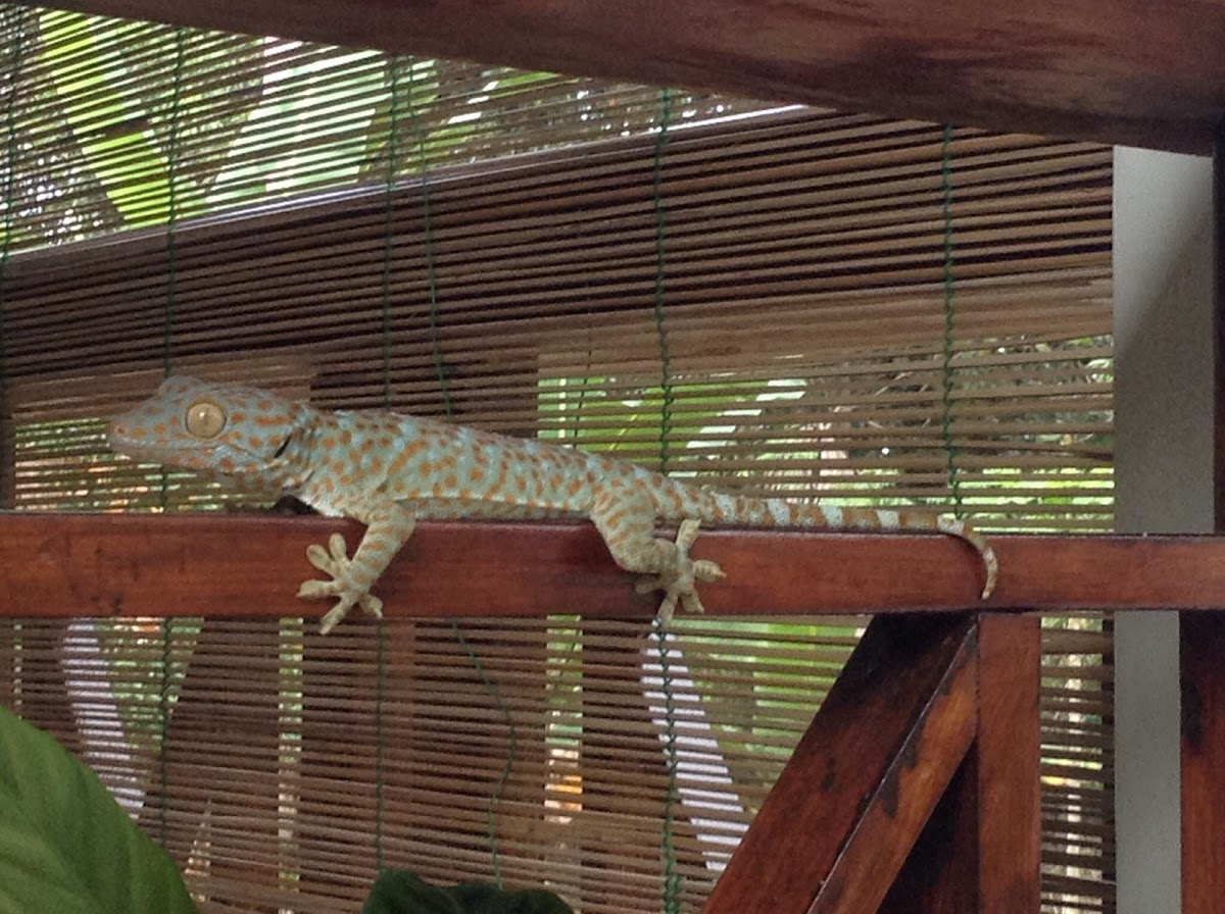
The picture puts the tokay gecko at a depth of 53.3 centimeters.
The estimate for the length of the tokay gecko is 27.0 centimeters.
